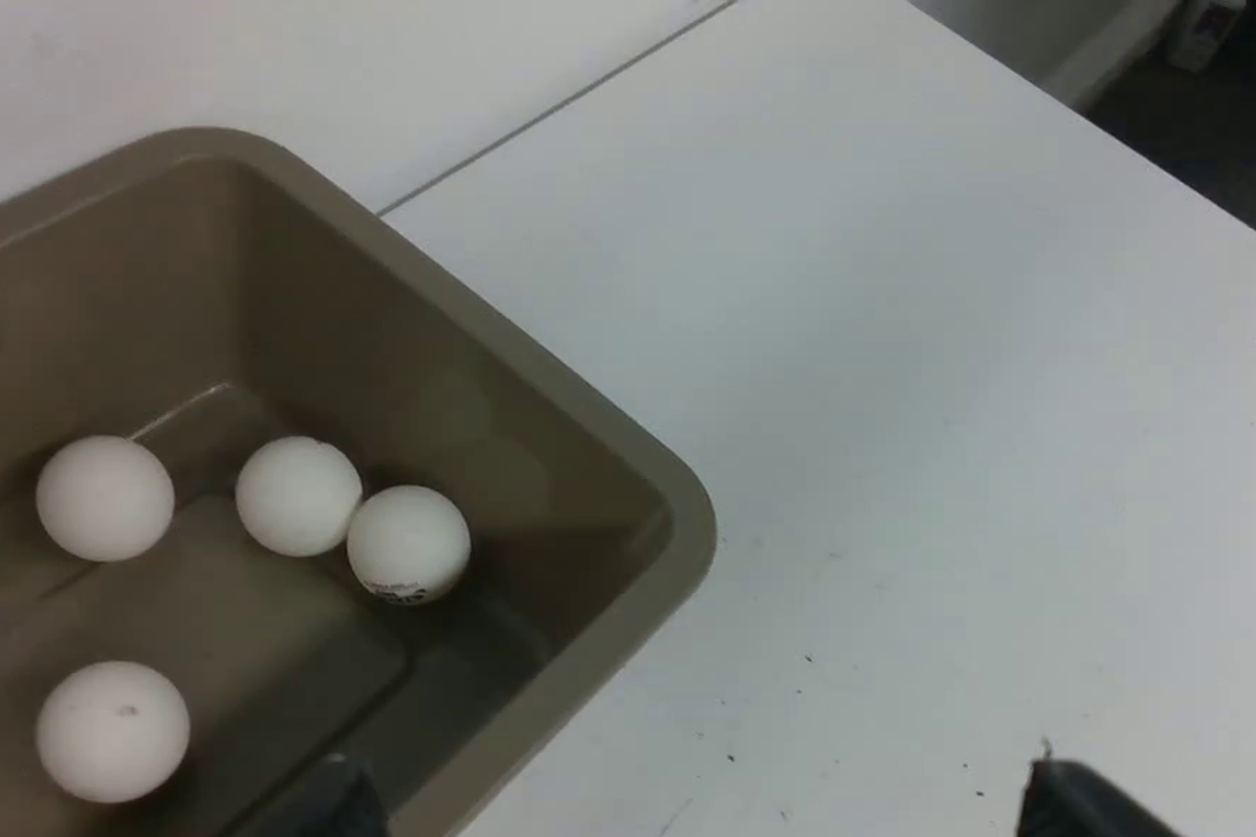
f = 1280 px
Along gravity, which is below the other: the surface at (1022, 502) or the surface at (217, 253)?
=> The surface at (1022, 502) is lower.
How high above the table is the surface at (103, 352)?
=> Its height is 4.2 centimeters.
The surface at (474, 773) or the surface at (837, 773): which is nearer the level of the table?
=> It's the surface at (837, 773).
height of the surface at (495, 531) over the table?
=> Its height is 2.6 centimeters.
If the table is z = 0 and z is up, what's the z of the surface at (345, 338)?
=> Its height is 5.6 centimeters.
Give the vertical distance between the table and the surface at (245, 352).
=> It's 1.7 centimeters up.
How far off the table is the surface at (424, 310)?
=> Its height is 8.9 centimeters.
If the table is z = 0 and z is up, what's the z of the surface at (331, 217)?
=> It's 9.4 centimeters up.
